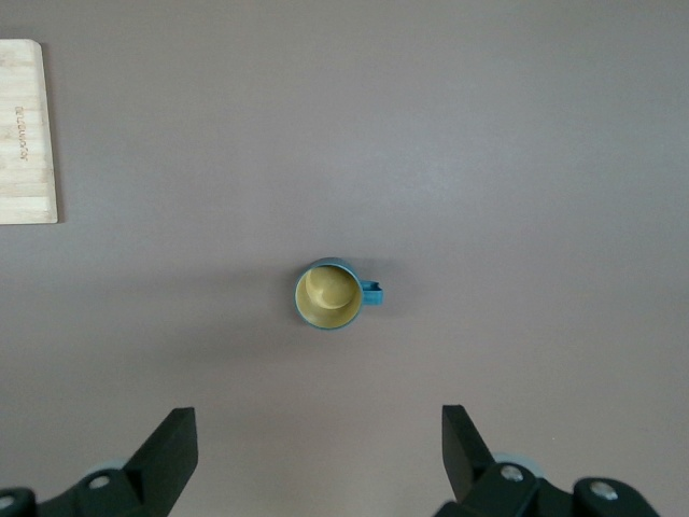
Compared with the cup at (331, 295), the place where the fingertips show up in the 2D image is lower.
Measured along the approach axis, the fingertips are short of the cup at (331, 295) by 41.2 centimetres.
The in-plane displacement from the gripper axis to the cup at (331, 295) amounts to 0.8 centimetres to the left and 3.7 centimetres down.
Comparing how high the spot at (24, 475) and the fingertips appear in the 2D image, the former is lower.
